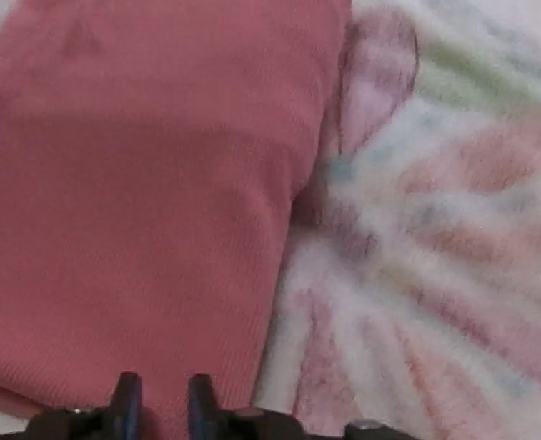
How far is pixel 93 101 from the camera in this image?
22.5cm

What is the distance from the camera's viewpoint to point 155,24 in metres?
0.248

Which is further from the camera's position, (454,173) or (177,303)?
(454,173)

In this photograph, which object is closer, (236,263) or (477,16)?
(236,263)

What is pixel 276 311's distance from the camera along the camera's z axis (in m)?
0.198

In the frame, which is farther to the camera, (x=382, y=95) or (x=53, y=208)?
(x=382, y=95)

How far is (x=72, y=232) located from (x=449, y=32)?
0.244m

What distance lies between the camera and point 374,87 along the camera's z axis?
0.898 feet

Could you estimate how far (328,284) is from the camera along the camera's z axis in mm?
207

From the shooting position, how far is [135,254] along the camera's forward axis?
19.9cm

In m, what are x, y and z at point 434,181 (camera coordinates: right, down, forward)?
(0.076, -0.018, 0.237)

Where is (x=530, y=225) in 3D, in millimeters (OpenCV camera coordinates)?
(119, 1, 222)

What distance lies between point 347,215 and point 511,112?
0.118 metres

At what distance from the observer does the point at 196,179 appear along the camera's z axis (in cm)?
20.9

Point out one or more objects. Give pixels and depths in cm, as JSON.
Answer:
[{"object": "floral bedspread", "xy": [531, 207], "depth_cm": 22.8}, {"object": "folded pink garment", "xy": [131, 178], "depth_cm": 21.2}]

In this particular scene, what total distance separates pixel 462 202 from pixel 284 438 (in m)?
0.172

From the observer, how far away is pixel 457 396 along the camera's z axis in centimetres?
17.7

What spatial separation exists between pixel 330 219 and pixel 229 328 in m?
0.072
